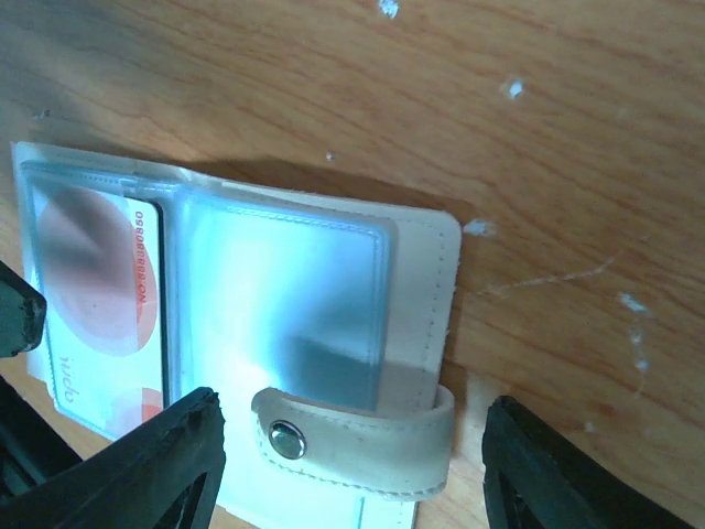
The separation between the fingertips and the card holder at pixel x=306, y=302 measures 27 mm.
